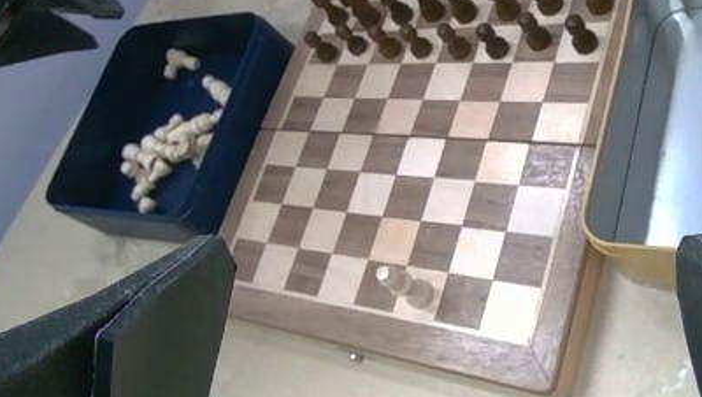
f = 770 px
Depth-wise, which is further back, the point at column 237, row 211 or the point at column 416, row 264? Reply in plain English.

My answer is the point at column 237, row 211.

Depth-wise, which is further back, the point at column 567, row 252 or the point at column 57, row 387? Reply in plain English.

My answer is the point at column 567, row 252.

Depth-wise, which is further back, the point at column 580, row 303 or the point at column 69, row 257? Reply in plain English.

My answer is the point at column 69, row 257.

